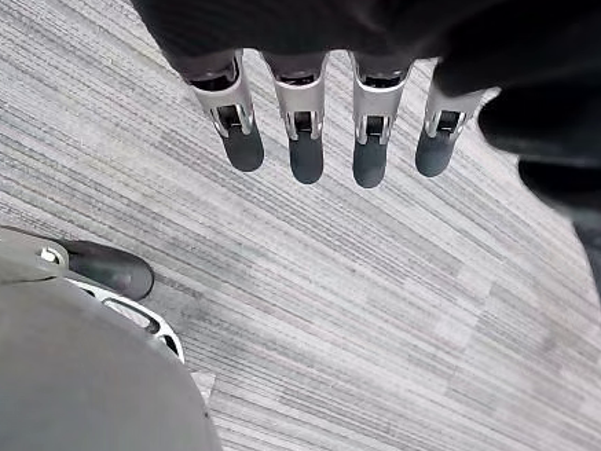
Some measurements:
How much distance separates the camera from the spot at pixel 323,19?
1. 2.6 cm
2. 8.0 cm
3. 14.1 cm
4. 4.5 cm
2
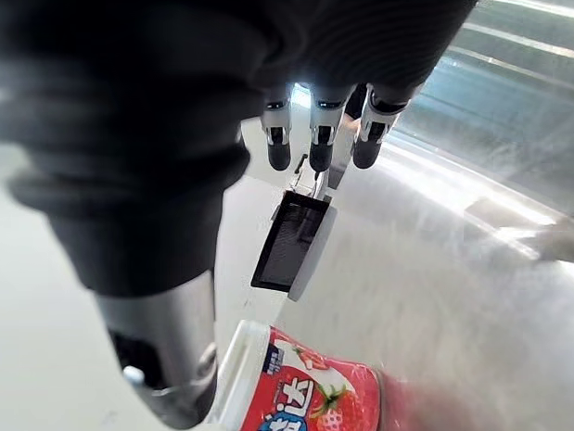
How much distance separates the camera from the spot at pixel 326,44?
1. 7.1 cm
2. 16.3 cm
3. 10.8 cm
1
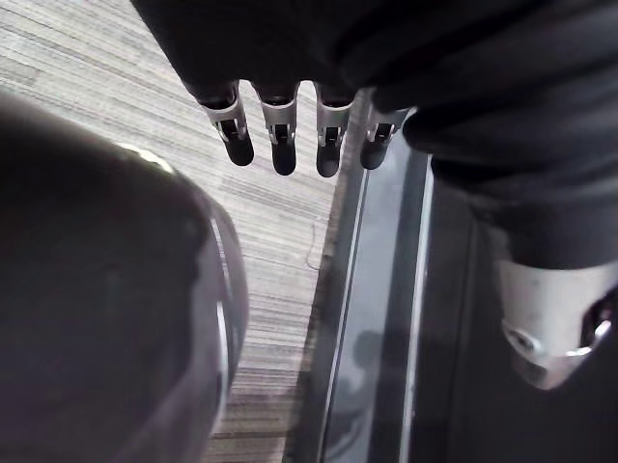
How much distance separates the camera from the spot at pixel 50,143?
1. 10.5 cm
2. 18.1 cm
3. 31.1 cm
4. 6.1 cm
2
